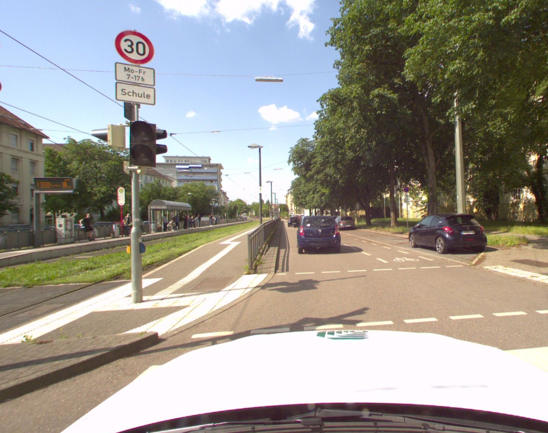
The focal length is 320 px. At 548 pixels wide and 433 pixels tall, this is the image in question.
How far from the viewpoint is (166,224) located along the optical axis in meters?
34.4

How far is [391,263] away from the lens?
8.85 meters

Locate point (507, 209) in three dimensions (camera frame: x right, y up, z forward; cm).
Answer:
(2918, 81, 3447)

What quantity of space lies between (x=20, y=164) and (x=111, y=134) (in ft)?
195

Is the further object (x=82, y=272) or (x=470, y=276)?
(x=82, y=272)

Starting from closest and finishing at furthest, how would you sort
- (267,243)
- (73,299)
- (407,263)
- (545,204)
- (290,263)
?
(73,299) → (407,263) → (290,263) → (267,243) → (545,204)

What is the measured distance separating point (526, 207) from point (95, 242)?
40.2 metres

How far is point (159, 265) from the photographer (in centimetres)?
1174

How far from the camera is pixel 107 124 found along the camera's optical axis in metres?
6.02

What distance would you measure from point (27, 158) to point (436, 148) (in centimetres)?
5960

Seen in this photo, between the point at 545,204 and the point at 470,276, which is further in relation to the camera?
the point at 545,204

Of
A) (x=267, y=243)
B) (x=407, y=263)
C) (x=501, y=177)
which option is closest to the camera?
(x=407, y=263)

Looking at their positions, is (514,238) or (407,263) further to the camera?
(514,238)

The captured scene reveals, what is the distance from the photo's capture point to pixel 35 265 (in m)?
12.7

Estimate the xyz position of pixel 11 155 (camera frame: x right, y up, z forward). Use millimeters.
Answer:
(-36016, 8647, 53323)

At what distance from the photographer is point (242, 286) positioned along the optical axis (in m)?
6.96

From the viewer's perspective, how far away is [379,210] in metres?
68.9

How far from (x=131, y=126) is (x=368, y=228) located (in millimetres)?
26466

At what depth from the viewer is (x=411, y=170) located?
2683 centimetres

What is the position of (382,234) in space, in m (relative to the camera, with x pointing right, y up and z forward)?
(7.96, -1.30, 21.83)

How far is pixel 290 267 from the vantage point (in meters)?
9.07

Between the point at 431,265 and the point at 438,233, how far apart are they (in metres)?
2.89

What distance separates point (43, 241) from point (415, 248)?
61.6 feet
